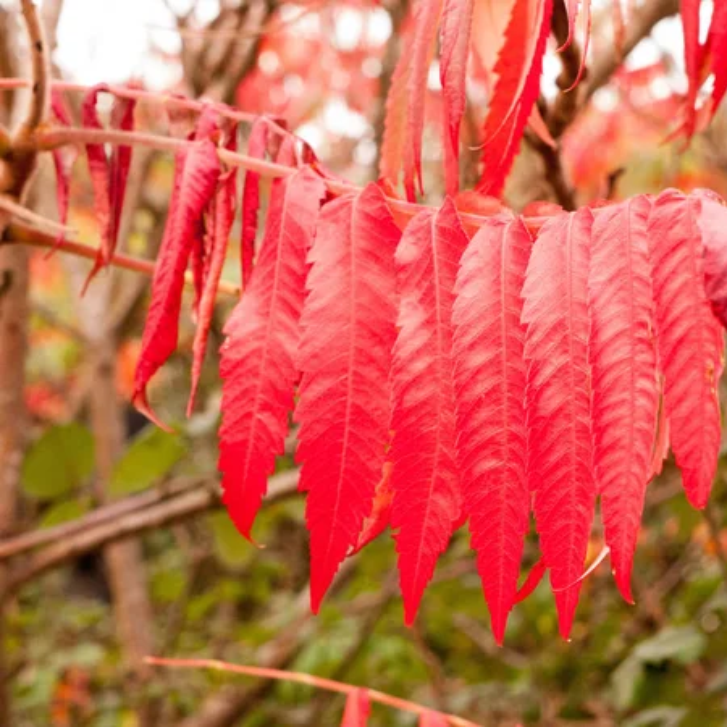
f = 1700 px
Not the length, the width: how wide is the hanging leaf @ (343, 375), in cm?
Roughly 2.3 cm.

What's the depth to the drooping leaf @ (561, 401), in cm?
Roughly 40.4 cm from the viewpoint.

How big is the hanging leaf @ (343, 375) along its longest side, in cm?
Roughly 10.5 cm.

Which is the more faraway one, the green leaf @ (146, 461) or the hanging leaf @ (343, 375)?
That's the green leaf.

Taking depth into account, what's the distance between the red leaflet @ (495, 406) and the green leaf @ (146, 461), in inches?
Looks like 19.4 in.

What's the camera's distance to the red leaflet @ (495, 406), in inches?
16.2 in, roughly.

